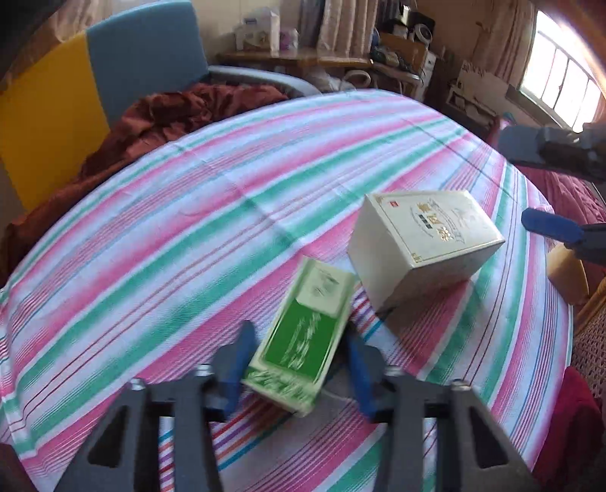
At what distance from the camera does point (166, 179) appear in mm? Roughly is fine. Leave out the unit. Answer: 188
Depth order question: does point (428, 182) come after the cloth at pixel (212, 212) going away from the camera? Write 1 for yes and 0 for no. Answer: 1
Tell me the distance between point (428, 182) and the cloth at pixel (212, 212). Report lengths in mm. Roughly is fine. Leave out the unit. Answer: 218
